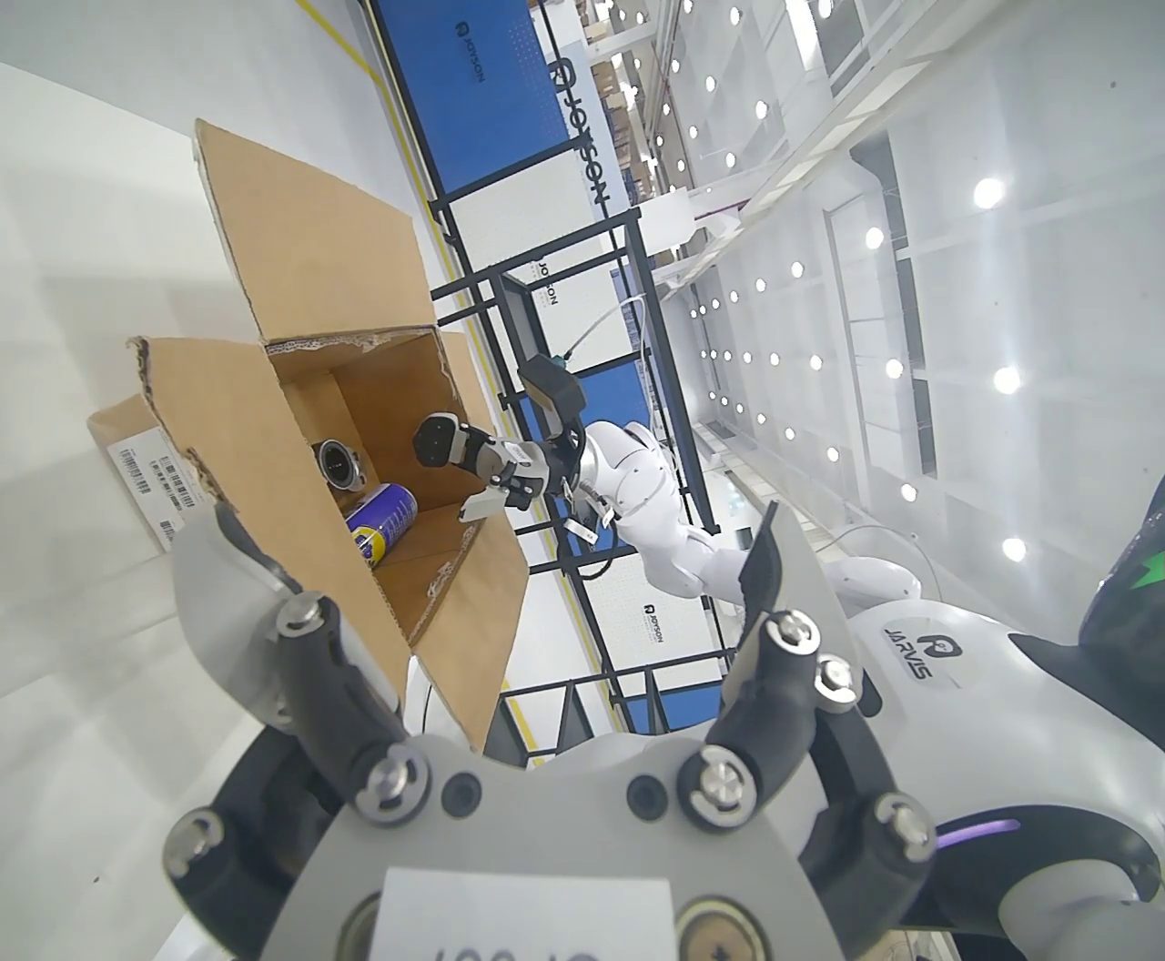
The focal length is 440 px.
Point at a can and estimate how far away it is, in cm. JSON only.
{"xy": [382, 519], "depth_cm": 48.2}
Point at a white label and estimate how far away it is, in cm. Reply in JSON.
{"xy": [434, 915], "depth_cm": 4.5}
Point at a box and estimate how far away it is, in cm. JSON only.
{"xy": [338, 271], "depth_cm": 33.5}
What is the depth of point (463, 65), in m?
2.629
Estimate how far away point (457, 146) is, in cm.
279.4
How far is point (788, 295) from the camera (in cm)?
515.4
